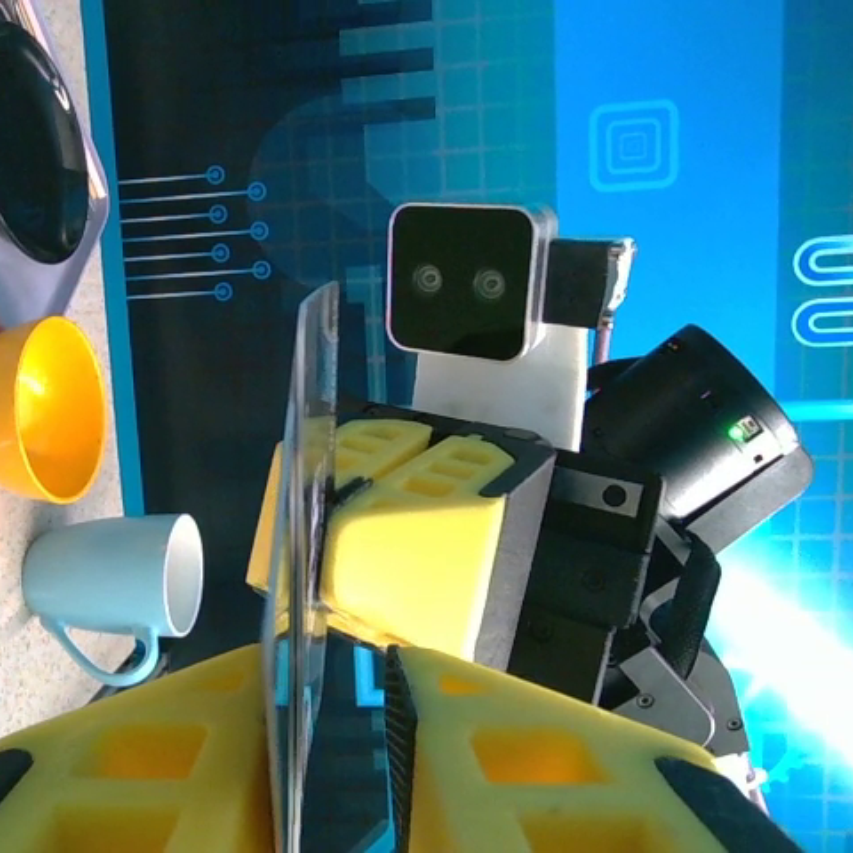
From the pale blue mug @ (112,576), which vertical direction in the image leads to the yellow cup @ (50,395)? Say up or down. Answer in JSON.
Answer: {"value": "up"}
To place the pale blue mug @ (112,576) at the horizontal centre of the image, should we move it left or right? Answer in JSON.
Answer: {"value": "right"}
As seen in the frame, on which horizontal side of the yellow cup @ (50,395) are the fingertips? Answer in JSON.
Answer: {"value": "right"}
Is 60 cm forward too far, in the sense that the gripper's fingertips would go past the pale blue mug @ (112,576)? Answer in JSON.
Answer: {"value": true}
